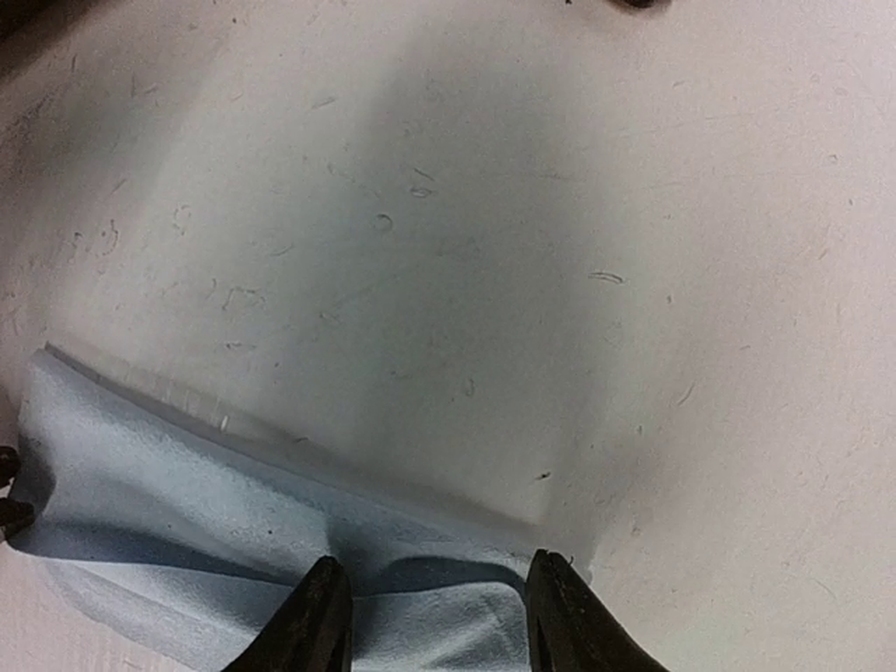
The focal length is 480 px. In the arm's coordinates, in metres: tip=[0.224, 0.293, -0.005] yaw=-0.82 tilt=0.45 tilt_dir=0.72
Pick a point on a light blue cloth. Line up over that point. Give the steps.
Light blue cloth: pixel (178, 539)
Spot straight below the gripper: (440, 572)
Error right in the image ~ -0.061 m
Error up in the image ~ 0.005 m
Image right, in the arm's axes = (cos(yaw), sin(yaw)) = (cos(-0.82), sin(-0.82)) = (0.682, -0.731)
Image up, in the arm's axes = (-sin(yaw), cos(yaw)) = (0.731, 0.682)
Move = error right * image right + error up * image up = -0.061 * (0.682, -0.731) + 0.005 * (0.731, 0.682) = (-0.038, 0.048) m
Target = tip + move = (0.224, 0.293) + (-0.038, 0.048) = (0.186, 0.341) m
Length of the move = sqrt((-0.038)**2 + 0.048**2) = 0.061 m
Lined up before the move (within 0.02 m)? 0.061 >= 0.02, so no
